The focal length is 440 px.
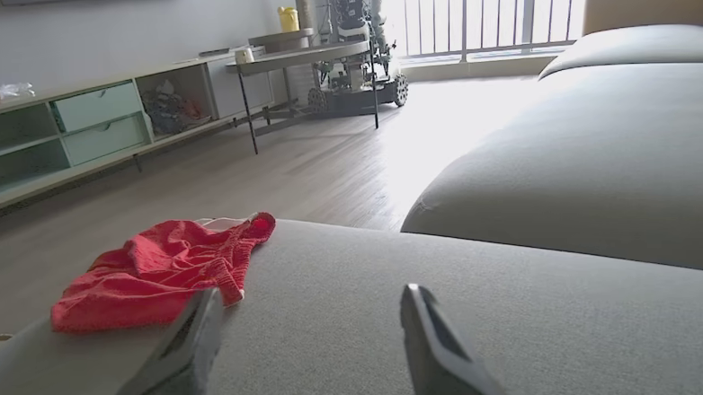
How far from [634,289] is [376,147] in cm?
181.0

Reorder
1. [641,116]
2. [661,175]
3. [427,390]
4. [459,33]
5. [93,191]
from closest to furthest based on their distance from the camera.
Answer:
[427,390]
[661,175]
[641,116]
[93,191]
[459,33]

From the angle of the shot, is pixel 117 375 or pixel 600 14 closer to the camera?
pixel 117 375

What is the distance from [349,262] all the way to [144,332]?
0.195 m

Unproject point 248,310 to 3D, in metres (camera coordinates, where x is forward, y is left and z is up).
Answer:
(0.371, 0.087, -0.097)

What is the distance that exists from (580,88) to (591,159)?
0.528m

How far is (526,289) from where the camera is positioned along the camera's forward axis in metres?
0.356

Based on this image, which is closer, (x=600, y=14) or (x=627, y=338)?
(x=627, y=338)

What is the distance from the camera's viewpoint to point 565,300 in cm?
33.7

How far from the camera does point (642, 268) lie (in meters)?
0.378

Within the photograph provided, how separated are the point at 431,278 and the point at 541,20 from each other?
130.22 inches

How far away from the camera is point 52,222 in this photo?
1.801m

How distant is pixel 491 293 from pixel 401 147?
1.745 meters

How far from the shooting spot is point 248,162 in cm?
219.3

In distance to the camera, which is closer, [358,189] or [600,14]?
[358,189]

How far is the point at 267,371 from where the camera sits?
298mm

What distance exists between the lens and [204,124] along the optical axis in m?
2.455

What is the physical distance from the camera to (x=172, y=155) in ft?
8.514

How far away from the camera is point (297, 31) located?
9.172 ft

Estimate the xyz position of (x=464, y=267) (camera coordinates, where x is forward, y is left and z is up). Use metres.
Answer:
(0.399, -0.098, -0.062)

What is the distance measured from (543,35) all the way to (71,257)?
10.361 feet

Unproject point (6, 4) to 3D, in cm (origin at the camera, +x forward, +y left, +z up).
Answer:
(180.2, 147.9, 83.9)

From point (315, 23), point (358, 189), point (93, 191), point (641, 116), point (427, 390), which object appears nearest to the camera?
point (427, 390)
